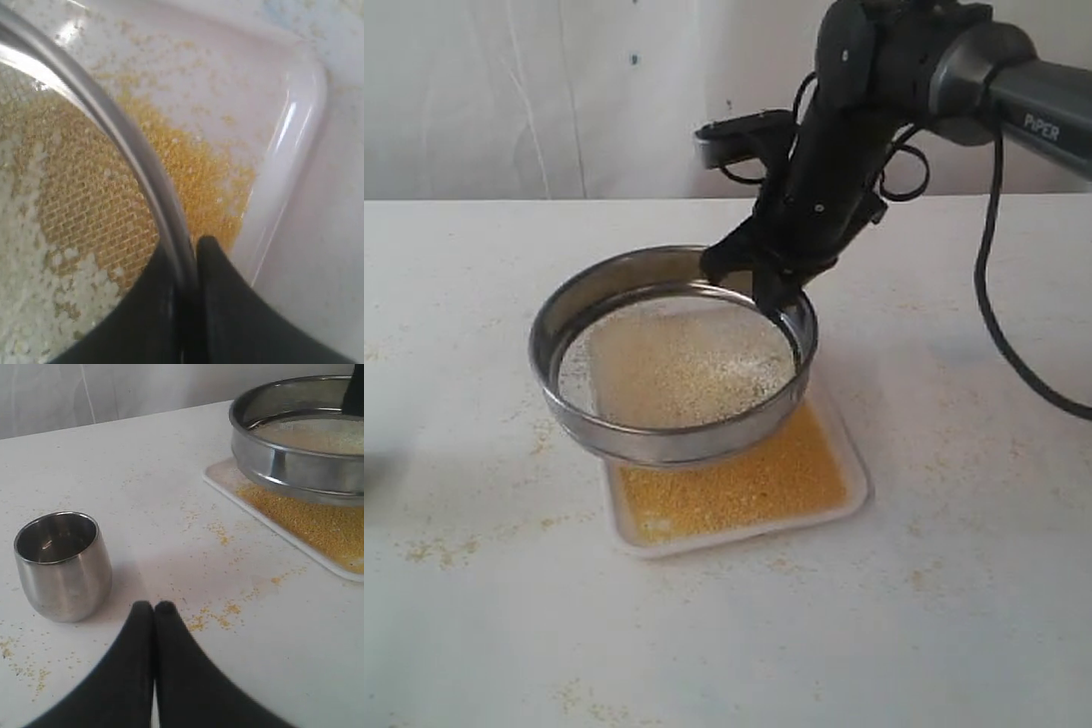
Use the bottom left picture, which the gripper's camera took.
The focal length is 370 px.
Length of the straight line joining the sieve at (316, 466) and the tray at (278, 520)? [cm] Close to 10.5 centimeters.
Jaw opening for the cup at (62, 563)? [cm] 6.8 centimeters
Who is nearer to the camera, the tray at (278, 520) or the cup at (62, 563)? Closer: the cup
